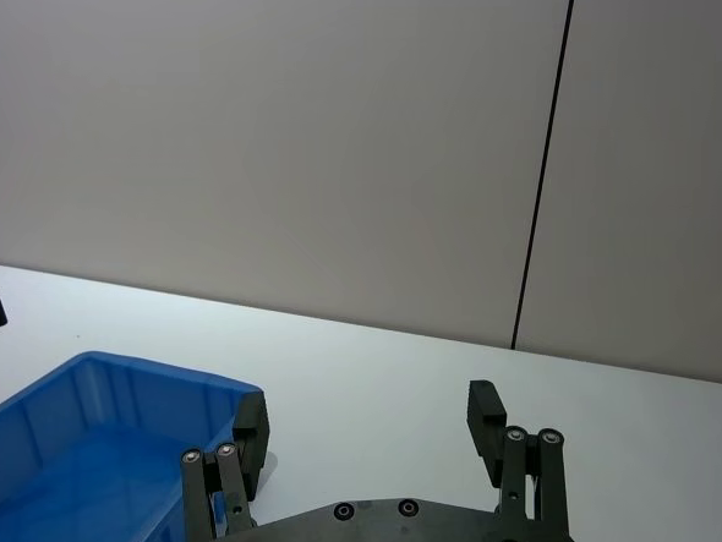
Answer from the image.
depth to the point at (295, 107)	561 mm
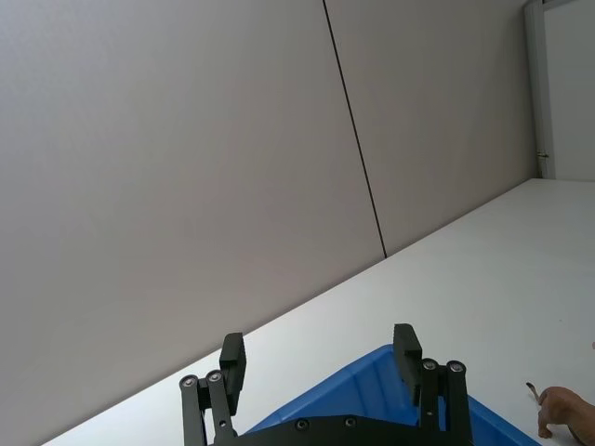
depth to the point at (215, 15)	486 mm
